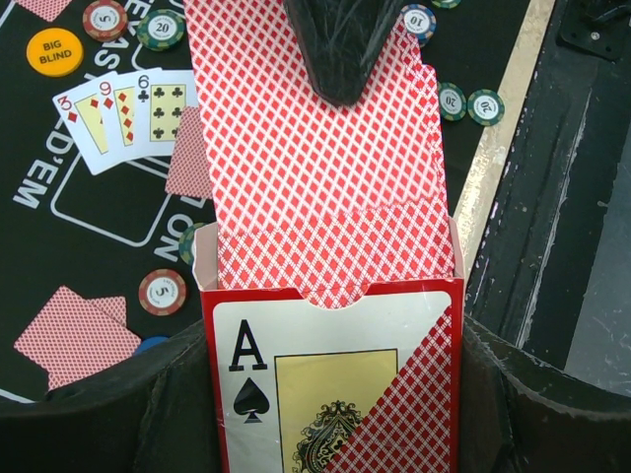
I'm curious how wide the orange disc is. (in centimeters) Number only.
5.3
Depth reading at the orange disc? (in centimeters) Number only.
40.1
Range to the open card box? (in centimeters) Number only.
10.9
